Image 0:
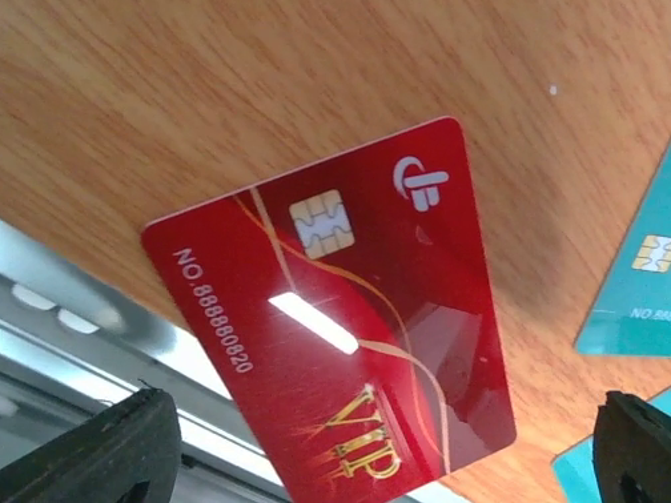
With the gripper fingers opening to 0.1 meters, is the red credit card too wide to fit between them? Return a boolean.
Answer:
False
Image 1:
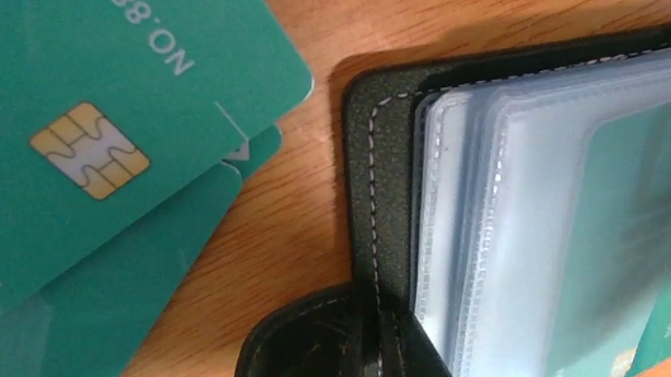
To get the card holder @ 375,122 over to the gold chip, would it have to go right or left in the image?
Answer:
Left.
